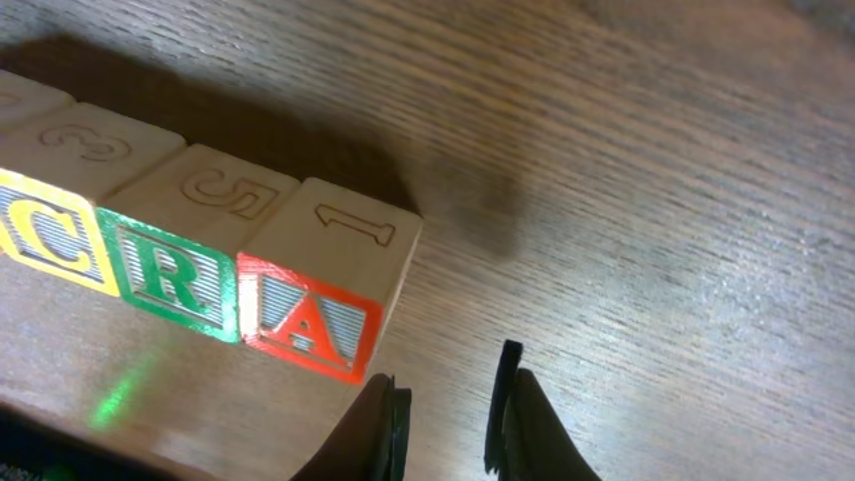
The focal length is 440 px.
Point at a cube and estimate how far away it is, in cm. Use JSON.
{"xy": [325, 259], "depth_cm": 8.6}
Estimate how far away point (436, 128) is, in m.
0.090
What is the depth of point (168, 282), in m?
0.092
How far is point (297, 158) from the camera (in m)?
0.102
